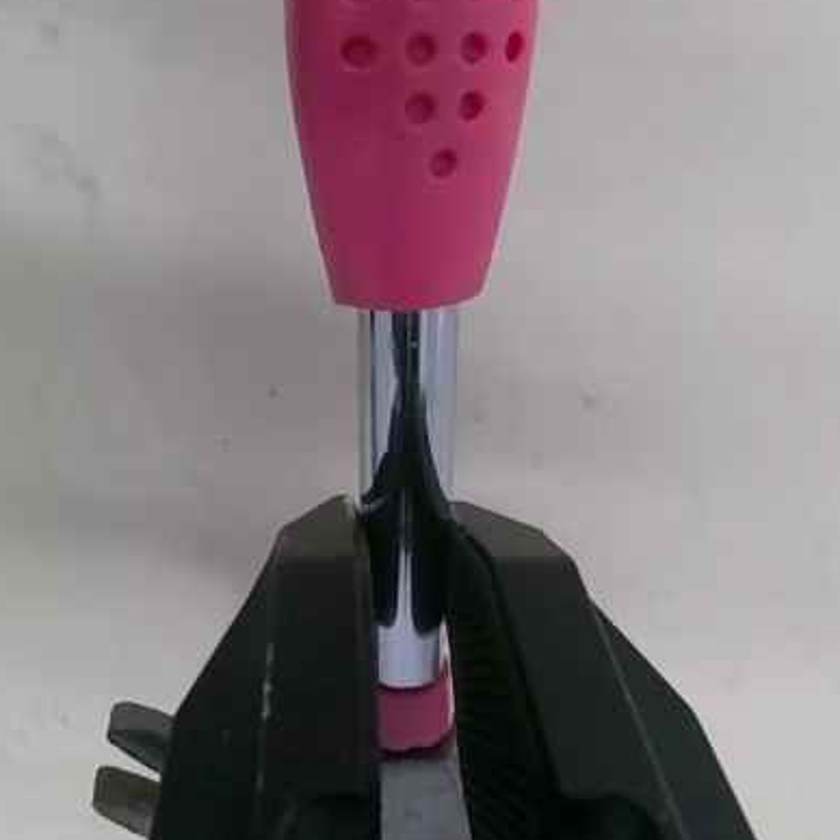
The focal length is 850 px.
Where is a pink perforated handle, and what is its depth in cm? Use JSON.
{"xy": [410, 24], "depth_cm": 7.0}
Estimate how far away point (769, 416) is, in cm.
14.7
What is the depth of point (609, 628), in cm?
7.3
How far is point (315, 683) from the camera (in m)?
0.06
